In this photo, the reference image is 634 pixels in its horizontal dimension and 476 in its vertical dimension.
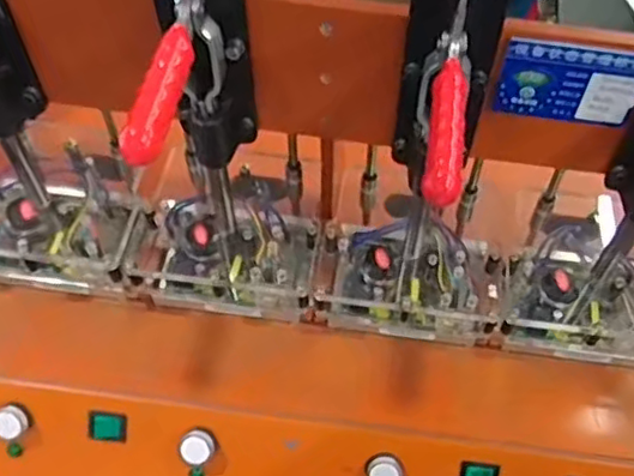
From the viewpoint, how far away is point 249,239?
0.601m

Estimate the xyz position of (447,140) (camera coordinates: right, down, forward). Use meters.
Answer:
(0.068, -0.050, 0.366)

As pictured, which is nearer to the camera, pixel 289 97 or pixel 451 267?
pixel 289 97

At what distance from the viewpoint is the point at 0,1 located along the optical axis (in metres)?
0.470

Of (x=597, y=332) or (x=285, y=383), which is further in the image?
(x=285, y=383)

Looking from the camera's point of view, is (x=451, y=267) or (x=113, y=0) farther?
(x=451, y=267)

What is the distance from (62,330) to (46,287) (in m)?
0.047

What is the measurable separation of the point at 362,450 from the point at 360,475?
21 mm

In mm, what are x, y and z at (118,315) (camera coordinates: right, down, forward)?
(-172, 68, 639)

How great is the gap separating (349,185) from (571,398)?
0.272 metres

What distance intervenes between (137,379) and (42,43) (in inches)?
10.79

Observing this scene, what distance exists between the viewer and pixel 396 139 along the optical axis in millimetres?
506

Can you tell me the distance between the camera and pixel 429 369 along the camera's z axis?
603mm

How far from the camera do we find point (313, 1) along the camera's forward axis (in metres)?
0.435

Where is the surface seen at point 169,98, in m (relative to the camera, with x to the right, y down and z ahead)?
(-0.077, -0.073, 0.387)

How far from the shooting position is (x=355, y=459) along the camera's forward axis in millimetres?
586

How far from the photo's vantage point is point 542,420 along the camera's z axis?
602 millimetres

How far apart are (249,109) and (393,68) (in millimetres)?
110

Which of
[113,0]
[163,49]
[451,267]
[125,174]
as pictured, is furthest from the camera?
[125,174]

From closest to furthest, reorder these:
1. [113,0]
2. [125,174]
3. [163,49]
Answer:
[163,49]
[113,0]
[125,174]

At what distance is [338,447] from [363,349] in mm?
85

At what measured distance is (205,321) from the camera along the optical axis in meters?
0.631

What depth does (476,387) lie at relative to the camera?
60.1cm
